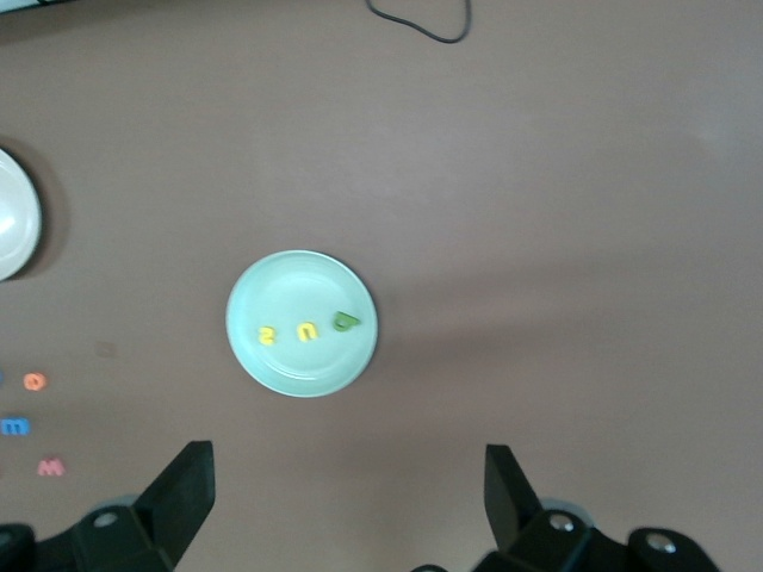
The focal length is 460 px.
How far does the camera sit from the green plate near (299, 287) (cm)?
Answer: ~62.0cm
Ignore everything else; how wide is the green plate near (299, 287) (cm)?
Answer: ~20.2cm
